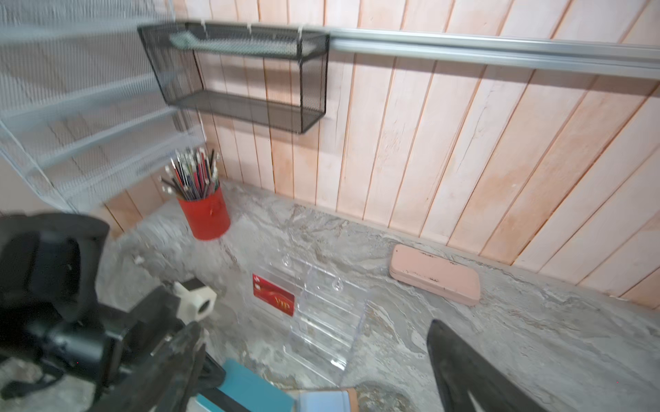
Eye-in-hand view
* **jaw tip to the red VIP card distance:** 0.33 metres
